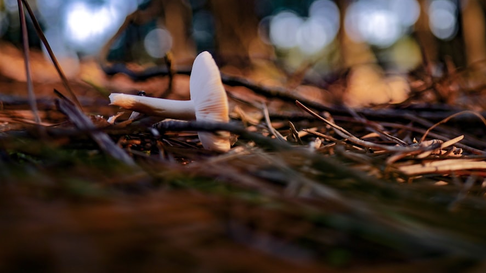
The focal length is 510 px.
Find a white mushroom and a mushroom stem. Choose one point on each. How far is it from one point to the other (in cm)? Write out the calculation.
White mushroom: at (193, 107), depth ≈ 30.4 cm
Mushroom stem: at (156, 106), depth ≈ 30.0 cm
Gap across the image ≈ 2.2 cm
Depth gap = 30.4 - 30.0 = 0.4 cm
Straight-line distance = sqrt(gap across the image^2 + depth gap^2) = sqrt(2.2^2 + 0.4^2) = 2.2 cm
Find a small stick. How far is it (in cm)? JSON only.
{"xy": [26, 51], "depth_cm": 27.2}
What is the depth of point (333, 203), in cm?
19.5
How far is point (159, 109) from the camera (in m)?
0.302
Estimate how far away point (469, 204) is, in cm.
21.3
